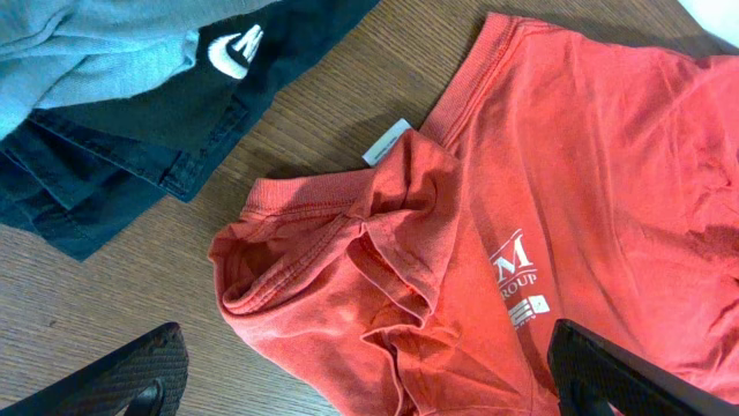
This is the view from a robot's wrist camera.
Where along the depth axis is the spot at (291,139), counting from the camera? Use centimetres. Reply in plain English. -> 20.1 centimetres, roughly.
From where this photo was taken, how far away is the spot at (363,329)? Use centimetres. Reply in plain English. -> That's 22.2 centimetres.
Tell me the depth offset from the spot at (30,148) to the spot at (689,19). Use centimetres. Reply in plain English. -> About 12.1 centimetres further away.
